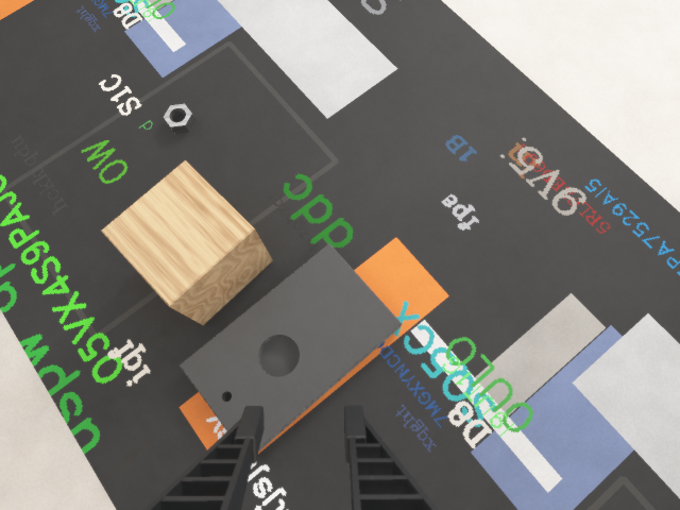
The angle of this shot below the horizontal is 72 deg.
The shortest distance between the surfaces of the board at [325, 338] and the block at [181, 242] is 0.010 metres.
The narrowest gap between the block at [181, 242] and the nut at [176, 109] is 0.043 metres.
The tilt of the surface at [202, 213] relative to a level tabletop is 0 deg.
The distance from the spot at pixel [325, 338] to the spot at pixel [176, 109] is 0.141 metres.
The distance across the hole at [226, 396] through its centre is 0.004 metres.
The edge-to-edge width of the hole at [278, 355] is 0.018 metres.
